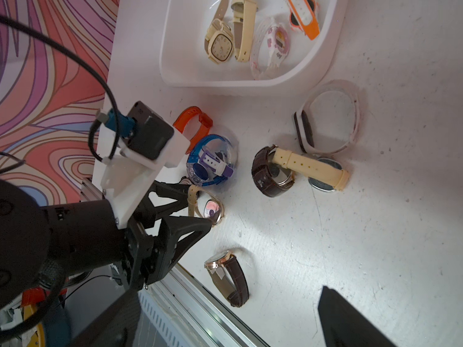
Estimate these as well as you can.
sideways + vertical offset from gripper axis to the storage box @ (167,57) 10.8 centimeters to the left, 10.8 centimeters up
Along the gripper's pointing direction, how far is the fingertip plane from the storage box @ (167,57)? 31.4 centimeters
